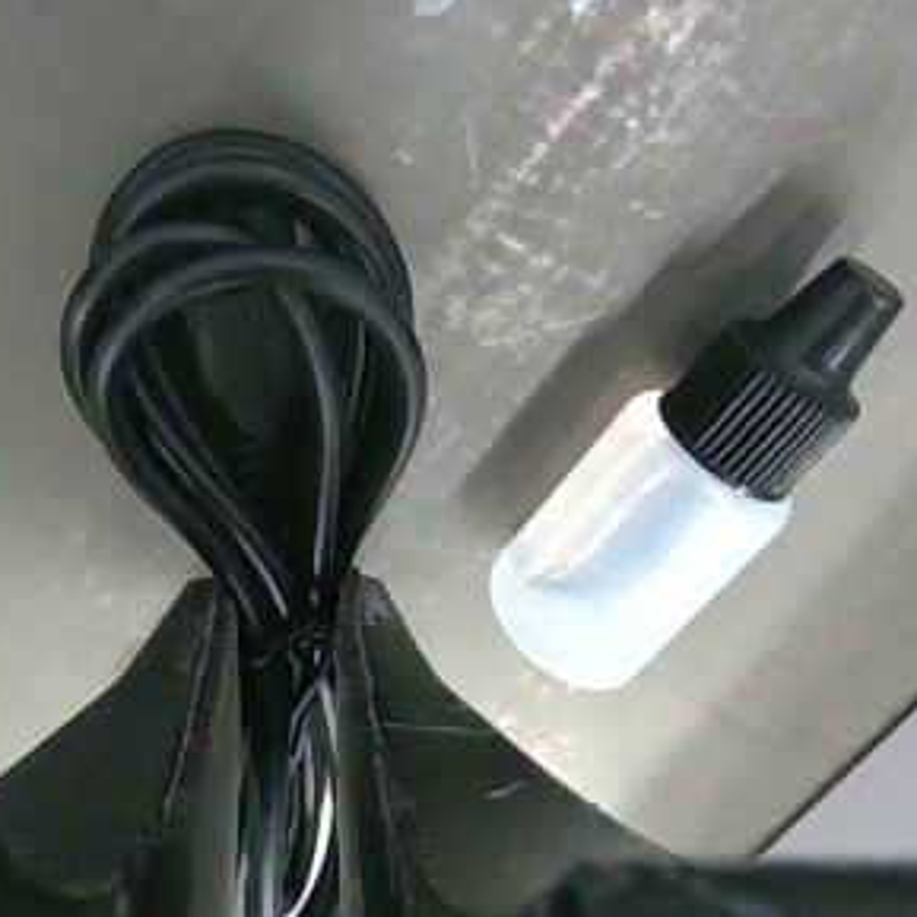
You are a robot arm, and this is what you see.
Checking: how far is the small bottle from my camera right now?
A. 26.4 cm
B. 12.9 cm
Answer: B
The length of the small bottle is what?
A. 5.5 cm
B. 0.7 cm
C. 1.4 cm
D. 2.8 cm
Answer: A
Not the length, the width: how wide is the small bottle?
Answer: 2.1 cm
